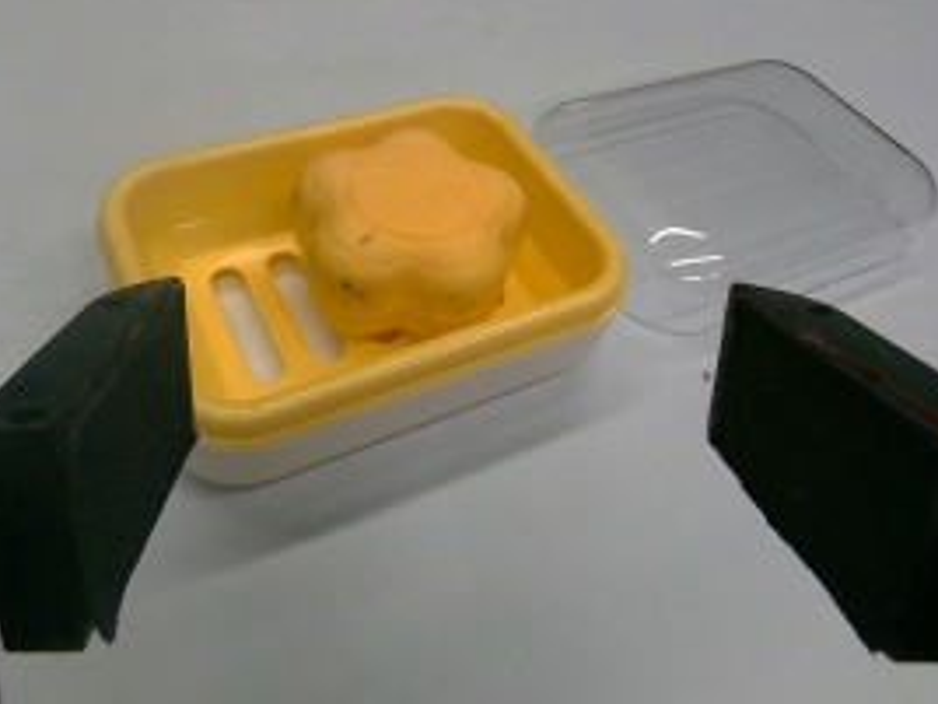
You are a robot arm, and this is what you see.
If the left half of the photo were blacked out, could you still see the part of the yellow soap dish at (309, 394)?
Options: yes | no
no
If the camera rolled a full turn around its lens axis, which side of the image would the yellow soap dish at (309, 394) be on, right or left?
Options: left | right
left
